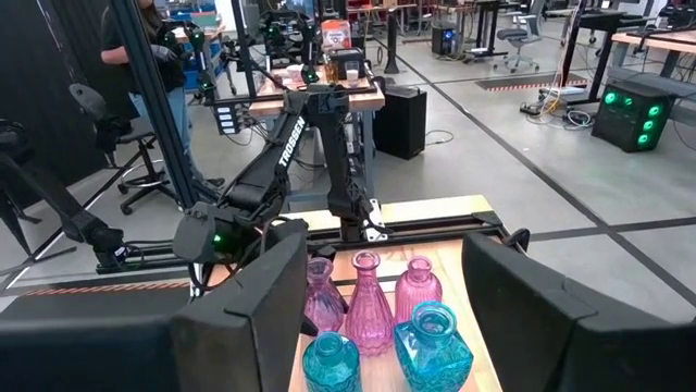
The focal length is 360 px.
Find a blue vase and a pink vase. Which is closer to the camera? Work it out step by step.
Blue vase: pixel (433, 353), depth ≈ 36.3 cm
Pink vase: pixel (419, 288), depth ≈ 45.5 cm
Comparison: 36.3 < 45.5
Closer to the camera: blue vase
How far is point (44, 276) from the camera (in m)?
2.084
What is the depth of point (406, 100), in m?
2.911
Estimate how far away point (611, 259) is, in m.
1.970
